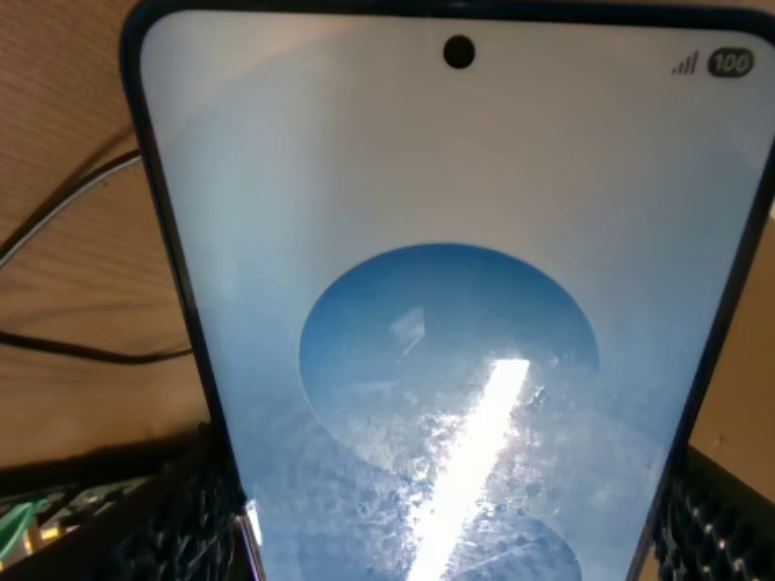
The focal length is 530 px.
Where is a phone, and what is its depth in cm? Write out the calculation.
Pixel: (464, 174)
Edges: (179, 287), (741, 287)
Span in pixels = 741 − 179 = 562 px
Actual span ≈ 7.5 cm
Depth = focal length × actual span ÷ span in pixels = 530 × 7.5 ÷ 562 = 7.1 cm
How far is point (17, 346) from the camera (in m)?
0.29
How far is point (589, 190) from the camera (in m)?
0.07
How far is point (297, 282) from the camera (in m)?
0.07
